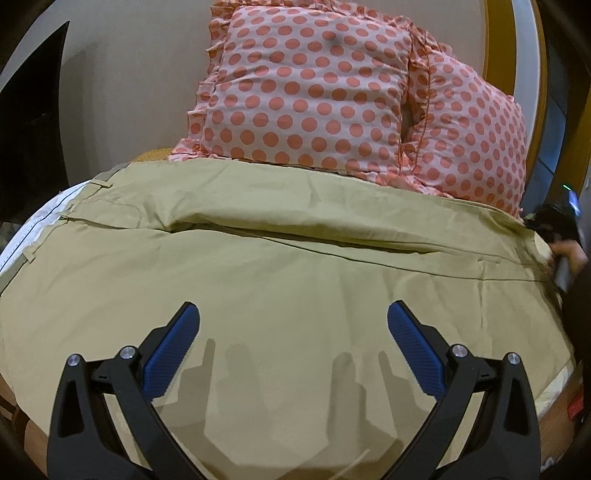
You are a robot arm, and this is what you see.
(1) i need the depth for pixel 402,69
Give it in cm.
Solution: ~34.4 centimetres
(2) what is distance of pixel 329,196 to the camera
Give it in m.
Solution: ~0.308 metres
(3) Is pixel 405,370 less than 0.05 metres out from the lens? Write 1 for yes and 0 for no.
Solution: 0
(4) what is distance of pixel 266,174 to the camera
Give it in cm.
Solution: ~34.7 centimetres
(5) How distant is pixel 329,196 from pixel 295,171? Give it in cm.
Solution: ~10.6 centimetres
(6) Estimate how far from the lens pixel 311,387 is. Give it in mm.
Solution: ~109 millimetres
